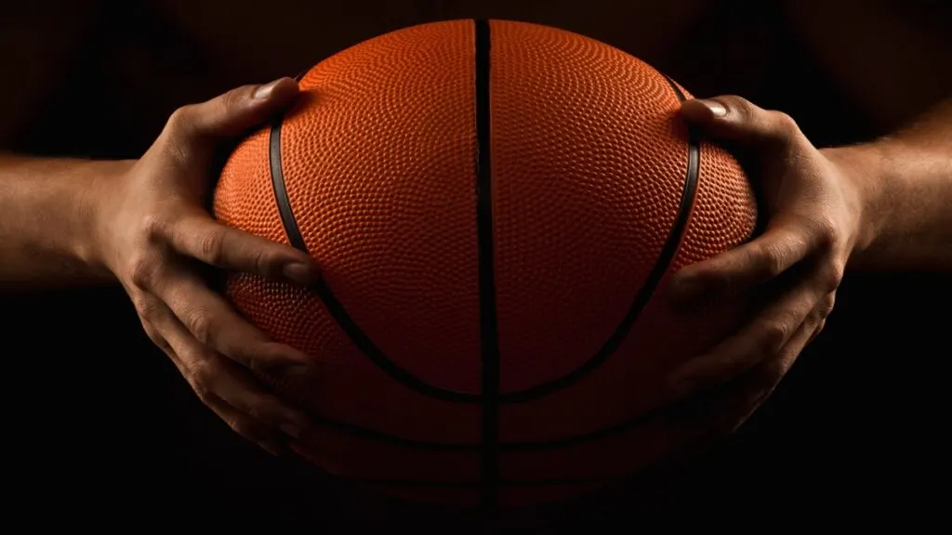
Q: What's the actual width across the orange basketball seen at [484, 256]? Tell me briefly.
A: I'd put it at 24.2 cm.
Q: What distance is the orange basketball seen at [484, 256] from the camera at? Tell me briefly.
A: About 61.5 cm from the camera.
